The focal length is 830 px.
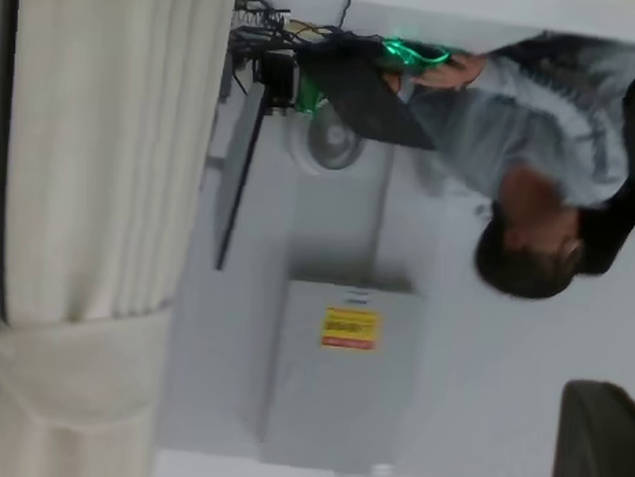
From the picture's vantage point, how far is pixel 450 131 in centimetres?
203.7

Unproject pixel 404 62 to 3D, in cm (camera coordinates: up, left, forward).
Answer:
(35.4, -17.5, 166.6)

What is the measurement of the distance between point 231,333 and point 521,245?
1.507m

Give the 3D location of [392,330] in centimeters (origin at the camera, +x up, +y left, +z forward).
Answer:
(-35.6, -28.9, 323.1)

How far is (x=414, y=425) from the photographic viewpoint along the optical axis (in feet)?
10.929

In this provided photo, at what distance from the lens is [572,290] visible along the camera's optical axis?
127.37 inches

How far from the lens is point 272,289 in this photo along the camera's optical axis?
10.486 feet

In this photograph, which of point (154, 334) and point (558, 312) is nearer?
point (154, 334)

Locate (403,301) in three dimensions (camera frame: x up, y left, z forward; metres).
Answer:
(-0.243, -0.330, 3.210)

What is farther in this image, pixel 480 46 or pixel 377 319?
pixel 377 319

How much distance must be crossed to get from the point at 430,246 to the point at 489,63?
1.531 meters

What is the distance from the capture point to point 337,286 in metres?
3.184

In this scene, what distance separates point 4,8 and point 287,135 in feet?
7.702

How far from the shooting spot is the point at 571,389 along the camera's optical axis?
0.122 meters

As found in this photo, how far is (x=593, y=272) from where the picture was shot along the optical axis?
2.184 meters

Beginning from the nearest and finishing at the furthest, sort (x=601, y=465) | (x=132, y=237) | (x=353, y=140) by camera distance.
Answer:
(x=601, y=465)
(x=132, y=237)
(x=353, y=140)

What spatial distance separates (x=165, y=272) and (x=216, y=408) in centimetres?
254.6

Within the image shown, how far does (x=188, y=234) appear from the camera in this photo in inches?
33.66

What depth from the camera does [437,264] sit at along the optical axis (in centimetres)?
320.0

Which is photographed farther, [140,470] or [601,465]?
[140,470]

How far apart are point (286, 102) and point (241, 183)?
0.535 meters

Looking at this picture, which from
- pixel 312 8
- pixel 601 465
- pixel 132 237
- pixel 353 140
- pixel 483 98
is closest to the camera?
pixel 601 465

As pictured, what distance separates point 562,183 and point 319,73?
66.1 cm
